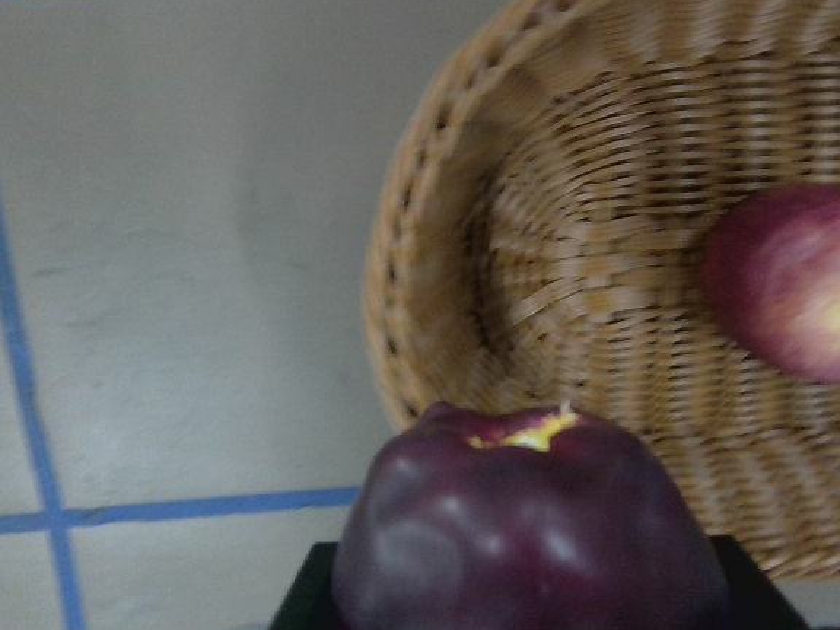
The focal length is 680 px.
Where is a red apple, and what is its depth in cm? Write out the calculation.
Pixel: (818, 270)
Edge pixels: (816, 184), (816, 381)
Span in pixels = 381 − 184 = 197 px
True span ≈ 7.1 cm
Distance = focal length × true span / span in pixels = 680 × 7.1 / 197 = 24.5 cm
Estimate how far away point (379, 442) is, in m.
0.32
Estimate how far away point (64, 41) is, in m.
0.27
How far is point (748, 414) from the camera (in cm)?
31.4
